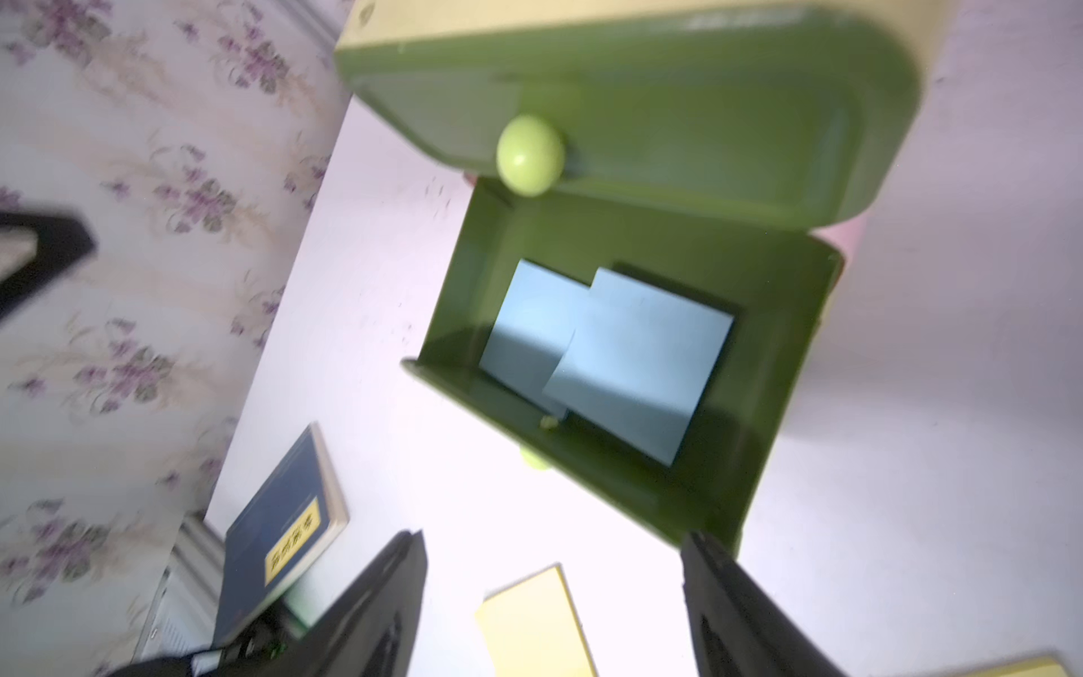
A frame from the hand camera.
Query: What's the straight distance from the light blue sticky note located at (637, 363) over to the round light-green knob located at (532, 144)? Roughly is fine.
Result: around 12 centimeters
Query: Measure the width of the light blue sticky note located at (637, 363) from the image. Roughly is fine.
Result: around 8 centimeters
Query: The light blue sticky note located at (637, 363) vs the round light-green knob located at (532, 144), which is nearer the lens?
Result: the round light-green knob
